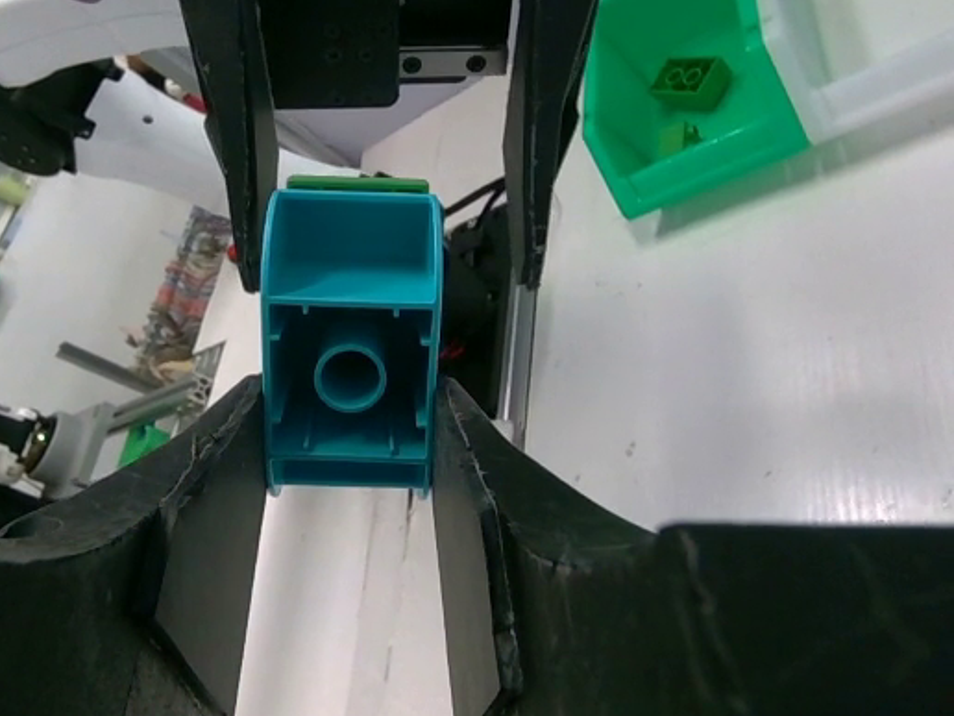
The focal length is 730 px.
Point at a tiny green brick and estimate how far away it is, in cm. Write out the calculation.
Location: (692, 82)
Opposite edges: (653, 84), (729, 84)
Span in the image = 729 - 653 = 76 px
Actual span: about 5.4 cm
Distance from the camera = focal length * actual span / span in the image = 730 * 5.4 / 76 = 51.9 cm
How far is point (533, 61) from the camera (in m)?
0.165
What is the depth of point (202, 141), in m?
0.492
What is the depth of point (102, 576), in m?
0.058
